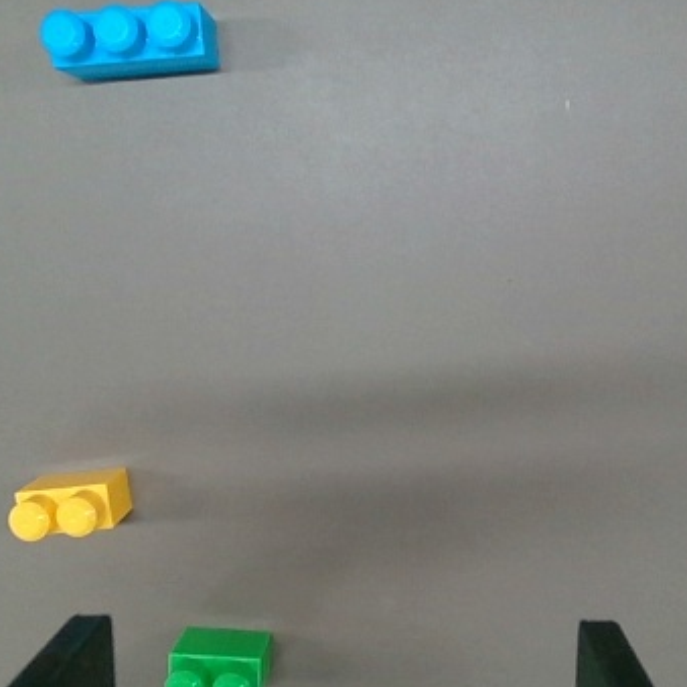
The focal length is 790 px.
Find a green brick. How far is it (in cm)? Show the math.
Pixel: (223, 663)
Edges: (168, 664), (267, 672)
Apparent size = sqrt((267 - 168)^2 + (672 - 664)^2) = 99 px
True size ≈ 6.6 cm
Depth = focal length * true size / apparent size = 790 * 6.6 / 99 = 52.7 cm
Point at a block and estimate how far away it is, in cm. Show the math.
Pixel: (165, 37)
Edges: (48, 49), (215, 33)
Apparent size = sqrt((215 - 48)^2 + (49 - 33)^2) = 168 px
True size ≈ 9.8 cm
Depth = focal length * true size / apparent size = 790 * 9.8 / 168 = 46.1 cm
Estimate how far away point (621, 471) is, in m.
0.545
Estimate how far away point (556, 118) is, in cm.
51.3
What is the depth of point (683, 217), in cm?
52.1
